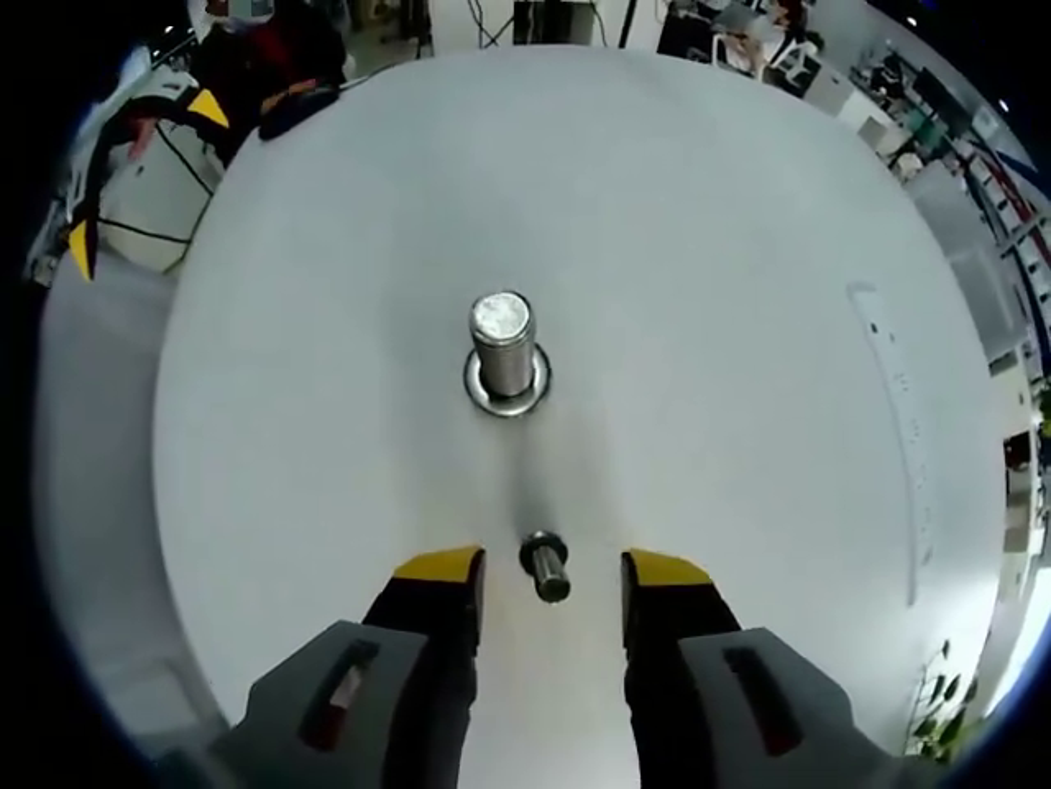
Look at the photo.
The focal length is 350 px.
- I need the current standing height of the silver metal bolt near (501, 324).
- 2.6 inches.
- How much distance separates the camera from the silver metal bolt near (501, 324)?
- 3.7 inches.
